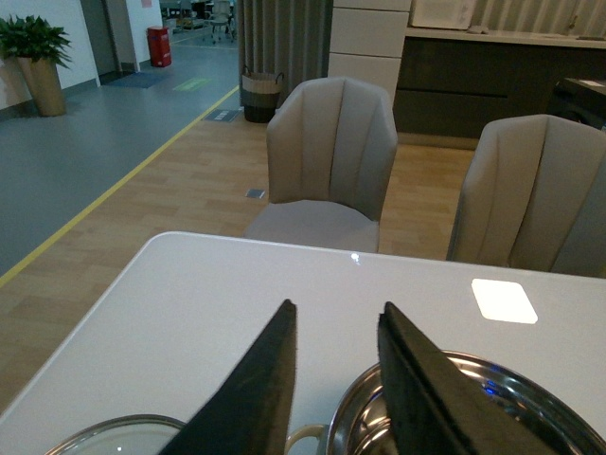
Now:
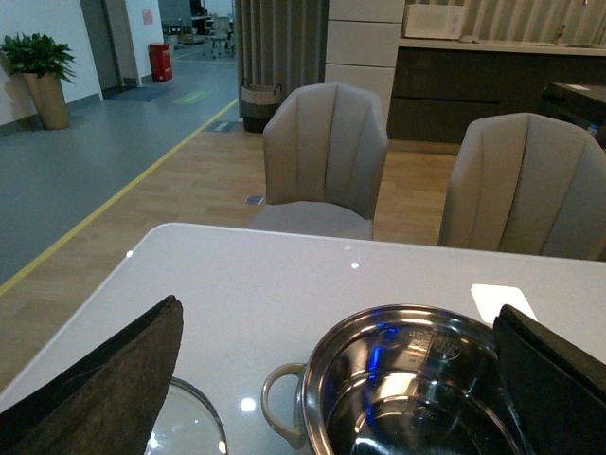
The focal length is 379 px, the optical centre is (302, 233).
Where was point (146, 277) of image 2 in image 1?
[145, 294]
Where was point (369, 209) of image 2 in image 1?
[376, 209]
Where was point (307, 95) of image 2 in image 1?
[313, 89]
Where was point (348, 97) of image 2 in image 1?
[357, 93]
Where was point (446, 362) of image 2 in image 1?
hidden
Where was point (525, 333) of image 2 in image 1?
on the gripper
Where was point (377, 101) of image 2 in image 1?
[386, 98]
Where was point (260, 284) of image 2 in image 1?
[267, 304]
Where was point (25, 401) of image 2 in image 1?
on the gripper
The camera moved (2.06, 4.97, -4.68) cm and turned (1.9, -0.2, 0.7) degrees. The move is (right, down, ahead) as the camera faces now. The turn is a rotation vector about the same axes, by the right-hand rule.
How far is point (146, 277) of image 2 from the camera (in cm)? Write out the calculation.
Match in image 1: (145, 294)
Lens distortion: small
Corrected for the turn = (145, 294) rotated by (-1.9, 0.2, -0.7) degrees = (146, 309)
Parallax in y = 309 − 277 = 32 px
Pixels from centre = 309 − 233 = 76 px
Depth = (focal length × move down − pixels from centre × move ahead) / parallax = (379 × 4.97 − 76 × (-4.68)) / 32 = (1883.63 − (-355.68)) / 32 = 2239.31 / 32 = 70.0 cm
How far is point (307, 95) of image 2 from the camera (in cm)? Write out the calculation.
Match in image 1: (313, 89)
Lens distortion: small
Corrected for the turn = (313, 89) rotated by (-1.9, 0.2, -0.7) degrees = (313, 103)
Parallax in y = 103 − 95 = 8 px, too small to triangulate
Depth by eye ≈ 143.7 cm
